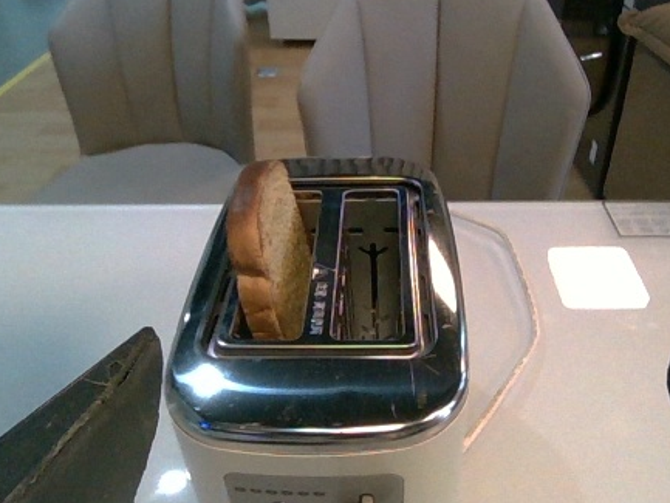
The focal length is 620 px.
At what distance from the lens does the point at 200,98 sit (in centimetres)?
138.5

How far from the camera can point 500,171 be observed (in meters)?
1.121

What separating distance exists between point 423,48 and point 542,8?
206 millimetres

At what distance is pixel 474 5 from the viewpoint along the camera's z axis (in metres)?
0.995

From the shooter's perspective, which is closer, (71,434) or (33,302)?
(71,434)

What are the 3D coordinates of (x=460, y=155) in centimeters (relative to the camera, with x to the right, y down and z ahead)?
(23.6, -18.1, 114.2)

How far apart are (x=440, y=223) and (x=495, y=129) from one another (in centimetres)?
75.8

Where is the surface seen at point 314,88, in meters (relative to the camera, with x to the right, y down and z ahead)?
(-0.032, -0.266, 0.996)

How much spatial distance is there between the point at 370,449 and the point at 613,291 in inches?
17.23

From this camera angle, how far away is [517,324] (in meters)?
0.584

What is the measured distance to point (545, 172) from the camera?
1056 millimetres

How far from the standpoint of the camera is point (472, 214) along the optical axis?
2.418 feet

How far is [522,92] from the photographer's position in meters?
1.022

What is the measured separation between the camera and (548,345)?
1.843 feet

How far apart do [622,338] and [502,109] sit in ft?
1.957

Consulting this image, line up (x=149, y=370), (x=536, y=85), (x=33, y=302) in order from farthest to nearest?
1. (x=536, y=85)
2. (x=33, y=302)
3. (x=149, y=370)

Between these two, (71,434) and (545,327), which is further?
(545,327)

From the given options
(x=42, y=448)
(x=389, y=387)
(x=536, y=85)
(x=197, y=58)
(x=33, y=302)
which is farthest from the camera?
(x=197, y=58)

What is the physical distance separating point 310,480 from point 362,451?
0.101 ft

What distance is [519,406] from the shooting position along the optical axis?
50.9 centimetres

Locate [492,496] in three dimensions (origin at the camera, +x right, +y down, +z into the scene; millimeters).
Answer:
(114, 176, 449)

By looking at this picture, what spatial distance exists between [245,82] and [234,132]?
0.380 feet

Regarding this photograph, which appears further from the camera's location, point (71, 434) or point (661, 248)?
point (661, 248)
